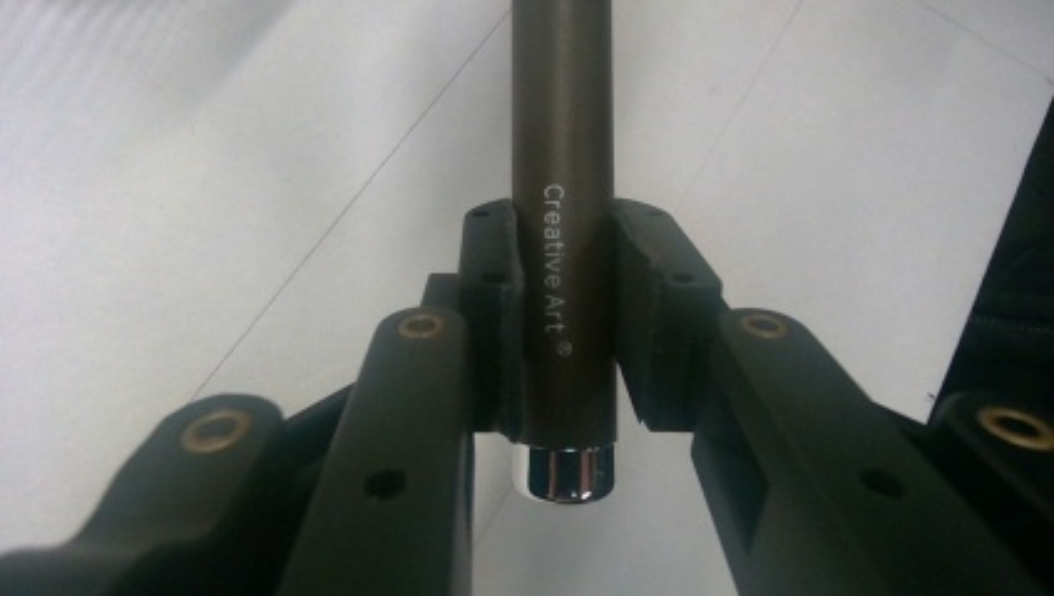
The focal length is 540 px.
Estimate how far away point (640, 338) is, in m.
0.09
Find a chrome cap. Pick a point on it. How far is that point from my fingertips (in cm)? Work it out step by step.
Where the fingertips would meet: pixel (551, 274), depth ≈ 10.8 cm
Chrome cap: pixel (565, 478), depth ≈ 9.7 cm
Forward = object depth - fingertip depth = 9.7 - 10.8 = -1.1 cm
Right of the fingertips ≈ 0.2 cm
Down from the fingertips ≈ 3.7 cm
Total distance = √(forward² + right² + down²) = √((-1.1)² + 0.2² + 3.7²) = 3.9 cm
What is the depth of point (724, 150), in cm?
19.8
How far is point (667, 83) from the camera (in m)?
0.20
